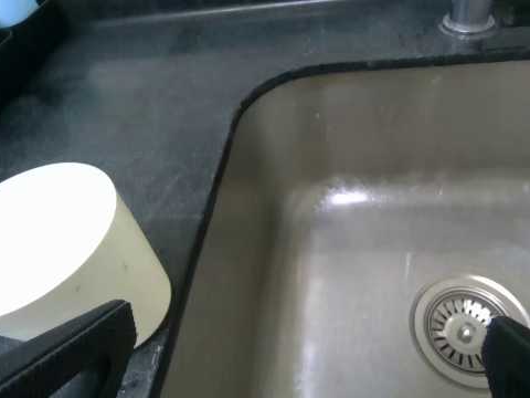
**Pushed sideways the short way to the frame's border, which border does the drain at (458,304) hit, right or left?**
right

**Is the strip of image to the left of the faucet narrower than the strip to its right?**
no

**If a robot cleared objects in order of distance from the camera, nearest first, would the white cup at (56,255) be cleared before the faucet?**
yes

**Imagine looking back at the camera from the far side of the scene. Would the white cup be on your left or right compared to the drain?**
right

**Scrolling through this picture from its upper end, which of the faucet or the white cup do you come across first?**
the faucet

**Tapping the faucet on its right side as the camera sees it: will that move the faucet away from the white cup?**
no

